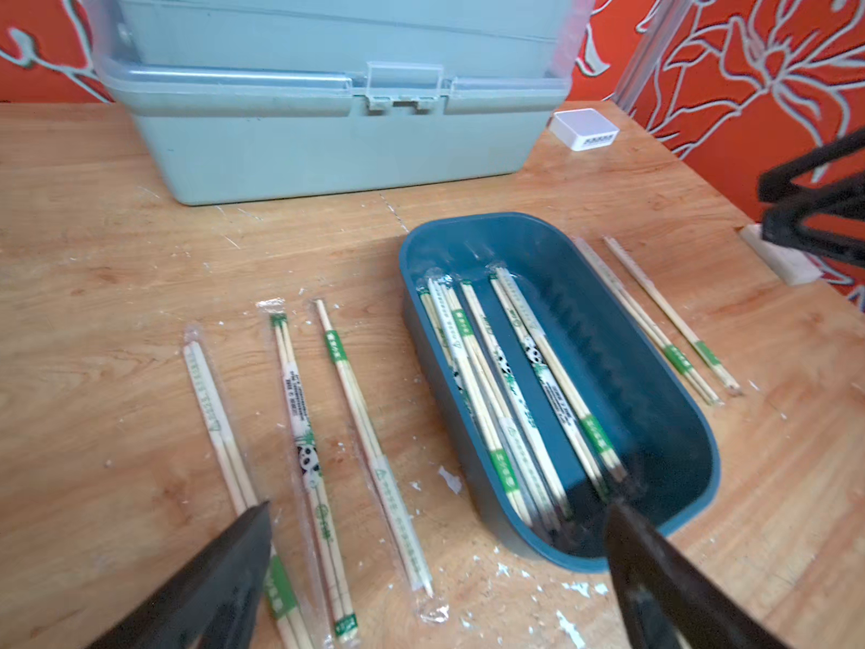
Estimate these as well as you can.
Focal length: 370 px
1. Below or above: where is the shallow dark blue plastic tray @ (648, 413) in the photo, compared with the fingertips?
Above.
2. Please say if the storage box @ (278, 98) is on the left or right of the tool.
left
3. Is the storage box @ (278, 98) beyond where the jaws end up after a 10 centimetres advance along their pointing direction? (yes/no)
Yes.
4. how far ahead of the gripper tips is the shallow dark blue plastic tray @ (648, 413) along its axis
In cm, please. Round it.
15
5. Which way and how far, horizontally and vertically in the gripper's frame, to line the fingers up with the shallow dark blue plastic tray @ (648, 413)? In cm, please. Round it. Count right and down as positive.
[16, 10]
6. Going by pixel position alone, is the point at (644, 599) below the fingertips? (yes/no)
Yes.
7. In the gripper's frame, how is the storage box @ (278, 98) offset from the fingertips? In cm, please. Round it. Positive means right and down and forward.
[-12, -10, 25]
